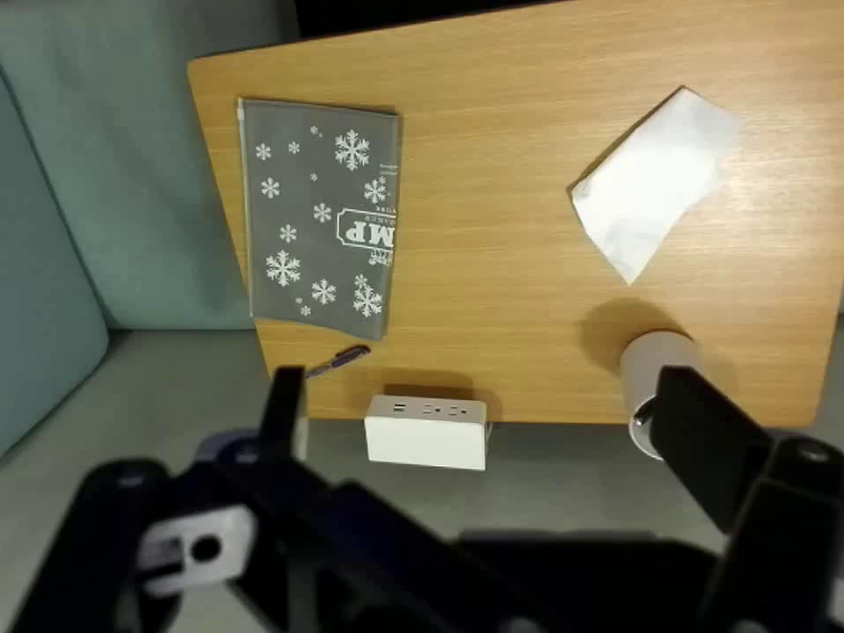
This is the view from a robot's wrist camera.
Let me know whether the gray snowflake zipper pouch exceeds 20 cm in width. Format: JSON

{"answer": false}

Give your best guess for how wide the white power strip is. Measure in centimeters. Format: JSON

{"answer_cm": 7.9}

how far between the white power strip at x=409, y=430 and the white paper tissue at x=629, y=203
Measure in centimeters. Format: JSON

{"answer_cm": 34.2}

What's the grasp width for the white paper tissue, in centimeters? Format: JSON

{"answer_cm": 9.7}

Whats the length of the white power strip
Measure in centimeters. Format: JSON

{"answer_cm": 14.2}

